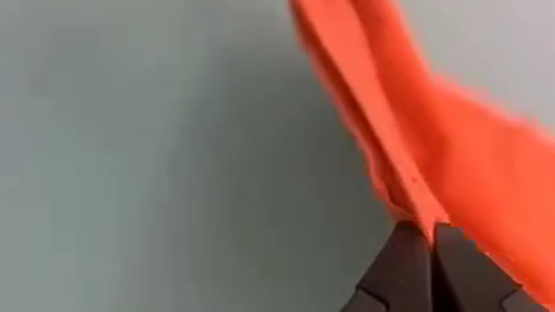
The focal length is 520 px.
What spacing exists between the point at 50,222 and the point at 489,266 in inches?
9.04

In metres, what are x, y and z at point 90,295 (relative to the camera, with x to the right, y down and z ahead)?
(-0.084, 0.064, 0.255)

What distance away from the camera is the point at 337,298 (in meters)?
0.299

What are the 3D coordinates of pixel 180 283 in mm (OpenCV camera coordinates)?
(-48, 65, 276)

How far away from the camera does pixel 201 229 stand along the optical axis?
0.961ft

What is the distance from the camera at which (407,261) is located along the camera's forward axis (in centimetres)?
8.2

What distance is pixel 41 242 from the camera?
0.842ft

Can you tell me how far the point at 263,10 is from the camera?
1.202ft

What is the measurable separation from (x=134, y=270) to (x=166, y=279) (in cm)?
1.6

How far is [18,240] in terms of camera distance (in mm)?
252

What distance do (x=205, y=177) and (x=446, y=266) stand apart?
0.236m

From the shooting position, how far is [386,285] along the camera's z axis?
7.4cm

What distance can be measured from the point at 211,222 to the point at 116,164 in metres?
0.058

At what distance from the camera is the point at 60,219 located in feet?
0.868

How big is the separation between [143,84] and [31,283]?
12.3 cm

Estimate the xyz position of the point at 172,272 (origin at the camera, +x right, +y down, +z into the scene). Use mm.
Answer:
(-52, 59, 277)

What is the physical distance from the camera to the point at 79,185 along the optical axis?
0.906ft
